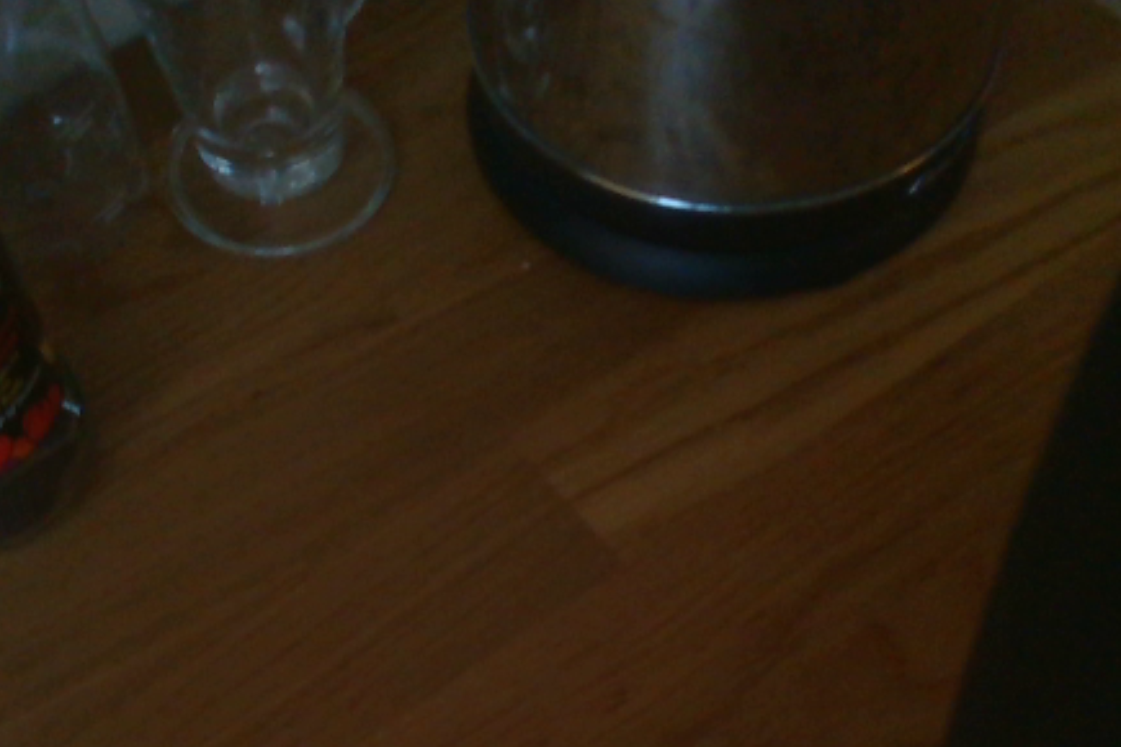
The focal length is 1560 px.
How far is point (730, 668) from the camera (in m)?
0.409
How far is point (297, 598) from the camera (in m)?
0.419
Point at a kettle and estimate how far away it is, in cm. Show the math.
Pixel: (728, 119)
Opposite edges: (472, 142), (975, 142)
Apparent size = 975 − 472 = 503 px
Actual size ≈ 14.9 cm
Distance = focal length × actual size ÷ apparent size = 1560 × 14.9 ÷ 503 = 46.2 cm
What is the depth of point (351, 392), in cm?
45.1
